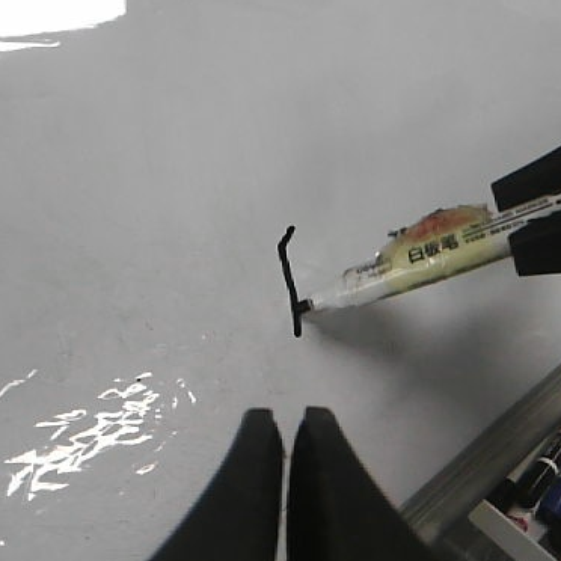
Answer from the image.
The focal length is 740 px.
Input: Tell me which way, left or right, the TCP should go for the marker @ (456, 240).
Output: right
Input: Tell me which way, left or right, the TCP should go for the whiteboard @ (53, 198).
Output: left
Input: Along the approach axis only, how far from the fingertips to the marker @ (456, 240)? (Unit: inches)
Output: roughly 5.5 in
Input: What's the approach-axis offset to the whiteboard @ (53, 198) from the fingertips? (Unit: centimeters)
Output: roughly 12.7 cm
